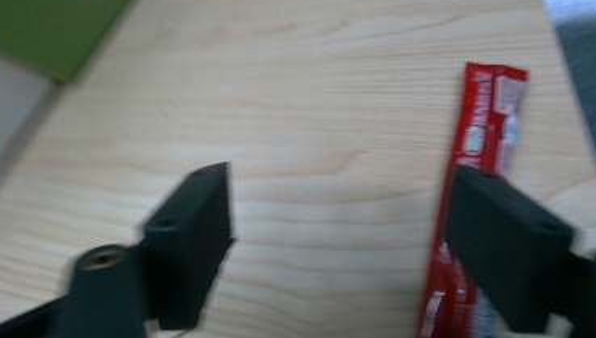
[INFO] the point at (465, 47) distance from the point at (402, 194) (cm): 9.5
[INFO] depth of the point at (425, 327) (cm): 11.4
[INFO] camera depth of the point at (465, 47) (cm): 18.2
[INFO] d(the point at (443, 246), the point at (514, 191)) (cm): 5.1
